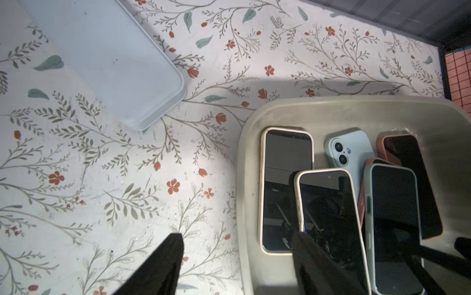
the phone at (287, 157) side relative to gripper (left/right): Right
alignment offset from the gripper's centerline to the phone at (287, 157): Right by 70 mm, then down by 23 mm
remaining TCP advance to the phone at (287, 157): 129 mm
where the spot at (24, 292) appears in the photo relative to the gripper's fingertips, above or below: Below
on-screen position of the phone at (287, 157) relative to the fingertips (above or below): Above
